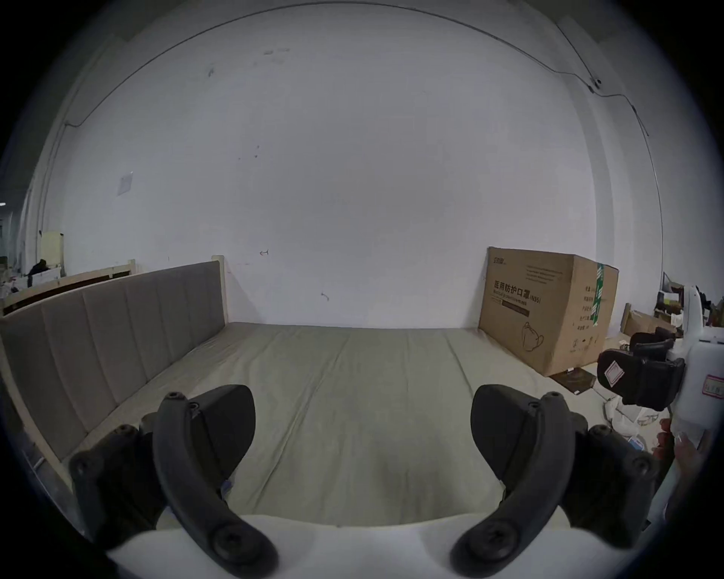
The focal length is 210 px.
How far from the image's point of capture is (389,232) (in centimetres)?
106.9

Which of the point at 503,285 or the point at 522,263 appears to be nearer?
the point at 522,263

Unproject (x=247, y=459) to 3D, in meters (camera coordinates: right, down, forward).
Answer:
(-0.243, 0.358, 0.318)

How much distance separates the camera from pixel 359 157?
3.207ft

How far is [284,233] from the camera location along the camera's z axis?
103.8cm

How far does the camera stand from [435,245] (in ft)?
3.60

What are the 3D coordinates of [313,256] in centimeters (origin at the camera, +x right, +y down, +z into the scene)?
(-24.8, -17.6, 107.1)

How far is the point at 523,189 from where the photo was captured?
3.375ft

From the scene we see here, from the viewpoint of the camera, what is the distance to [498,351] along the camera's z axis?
87.3cm

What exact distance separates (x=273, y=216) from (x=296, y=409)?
0.92 meters

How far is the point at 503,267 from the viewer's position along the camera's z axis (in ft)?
3.26

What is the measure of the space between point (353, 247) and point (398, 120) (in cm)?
77.9

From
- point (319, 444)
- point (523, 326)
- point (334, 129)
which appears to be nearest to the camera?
point (319, 444)

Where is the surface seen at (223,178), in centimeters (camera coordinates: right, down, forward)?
(-79.1, -63.5, 94.4)

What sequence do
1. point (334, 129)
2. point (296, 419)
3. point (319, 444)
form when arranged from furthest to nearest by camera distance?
point (334, 129) > point (296, 419) > point (319, 444)

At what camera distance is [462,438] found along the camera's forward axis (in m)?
0.41

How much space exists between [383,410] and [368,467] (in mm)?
192

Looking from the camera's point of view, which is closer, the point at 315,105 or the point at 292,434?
the point at 292,434

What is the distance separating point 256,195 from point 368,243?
659 millimetres

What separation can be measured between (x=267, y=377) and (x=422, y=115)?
1484 millimetres

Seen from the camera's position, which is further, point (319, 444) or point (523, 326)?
point (523, 326)

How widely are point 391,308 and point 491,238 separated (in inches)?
28.74

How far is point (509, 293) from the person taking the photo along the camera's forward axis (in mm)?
940
